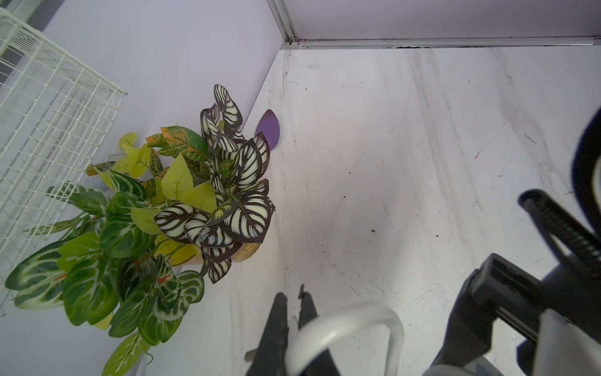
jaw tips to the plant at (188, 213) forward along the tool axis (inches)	5.2
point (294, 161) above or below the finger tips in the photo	above
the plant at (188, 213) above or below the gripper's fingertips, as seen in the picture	above
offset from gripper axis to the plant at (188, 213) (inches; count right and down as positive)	-4.6, 1.7
